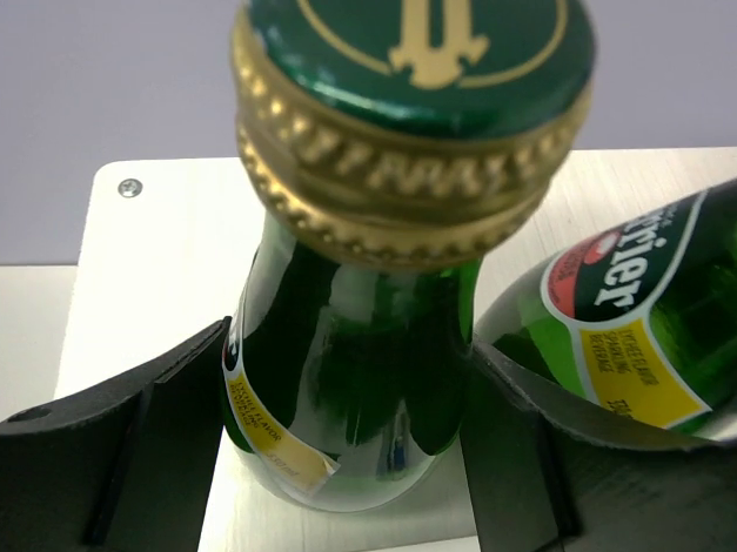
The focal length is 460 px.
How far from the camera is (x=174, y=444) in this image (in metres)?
0.10

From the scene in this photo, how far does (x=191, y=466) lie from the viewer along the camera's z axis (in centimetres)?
10.7

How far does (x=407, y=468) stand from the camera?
11.8 cm

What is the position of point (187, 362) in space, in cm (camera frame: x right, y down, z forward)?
(-4.2, 2.0, 10.7)

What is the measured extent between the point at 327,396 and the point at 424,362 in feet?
0.07

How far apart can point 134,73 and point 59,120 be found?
0.09 m

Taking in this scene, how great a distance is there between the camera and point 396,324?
0.08m

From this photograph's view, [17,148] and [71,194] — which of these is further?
[71,194]

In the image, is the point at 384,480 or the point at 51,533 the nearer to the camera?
the point at 51,533

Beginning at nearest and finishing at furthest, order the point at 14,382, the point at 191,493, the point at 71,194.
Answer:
the point at 191,493
the point at 71,194
the point at 14,382

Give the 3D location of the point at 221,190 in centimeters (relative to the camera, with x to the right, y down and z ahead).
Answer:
(-7.9, -4.6, 24.7)

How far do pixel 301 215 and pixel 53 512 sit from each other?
53 millimetres

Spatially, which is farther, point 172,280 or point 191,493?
point 172,280

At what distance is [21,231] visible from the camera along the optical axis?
0.52 meters

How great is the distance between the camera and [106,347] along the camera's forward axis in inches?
8.04

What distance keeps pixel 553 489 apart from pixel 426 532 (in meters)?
0.14

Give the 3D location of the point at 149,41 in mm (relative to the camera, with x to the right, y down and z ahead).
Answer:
(-156, -167, 324)

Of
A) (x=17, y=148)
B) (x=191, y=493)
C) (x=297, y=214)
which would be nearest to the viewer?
(x=297, y=214)

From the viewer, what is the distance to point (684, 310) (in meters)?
0.10

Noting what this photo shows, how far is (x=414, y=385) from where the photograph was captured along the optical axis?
0.10 meters

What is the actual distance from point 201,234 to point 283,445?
155 mm

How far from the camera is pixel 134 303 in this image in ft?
0.70

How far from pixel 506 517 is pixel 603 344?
49 millimetres
